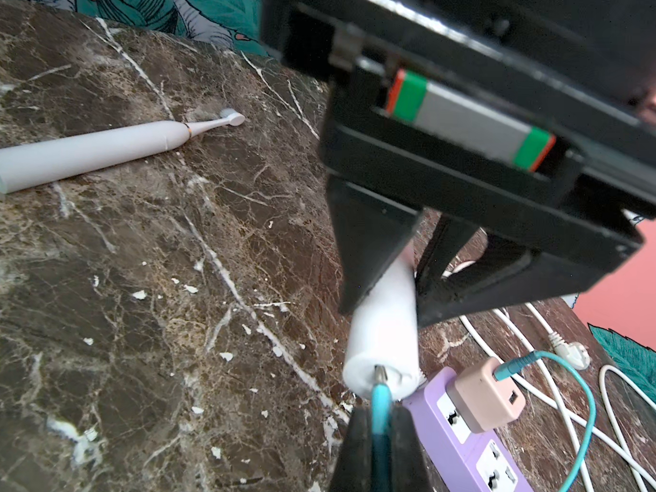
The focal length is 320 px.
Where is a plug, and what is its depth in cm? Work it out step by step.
Position in the image: (490, 401)
Opposite edges: (459, 413), (512, 380)
Span in the image = √((512 - 459)² + (413 - 380)²) = 62 px
True span ≈ 5.0 cm
Depth = focal length · true span / span in the image = 320 · 5.0 / 62 = 25.8 cm
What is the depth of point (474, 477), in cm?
24.0
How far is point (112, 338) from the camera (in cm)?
19.5
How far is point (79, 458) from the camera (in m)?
0.160
